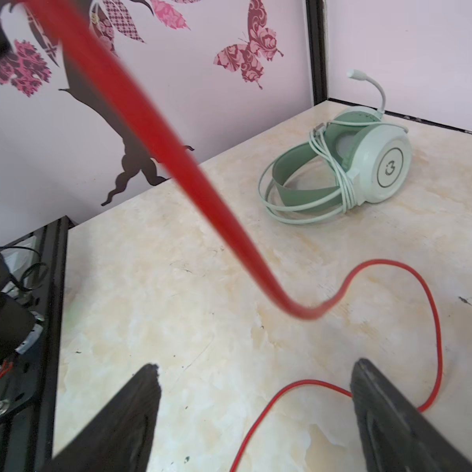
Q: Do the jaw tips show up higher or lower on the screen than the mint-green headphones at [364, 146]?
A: lower
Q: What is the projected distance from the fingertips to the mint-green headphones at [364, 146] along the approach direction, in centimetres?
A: 28.6
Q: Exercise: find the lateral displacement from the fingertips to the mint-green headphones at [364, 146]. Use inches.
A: 5.8 right
